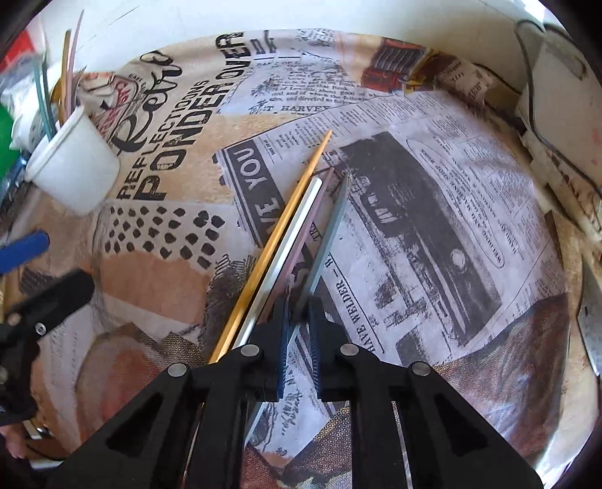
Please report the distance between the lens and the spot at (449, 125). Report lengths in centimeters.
18.8
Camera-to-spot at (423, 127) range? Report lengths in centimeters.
18.4
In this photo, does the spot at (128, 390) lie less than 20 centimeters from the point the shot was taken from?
yes
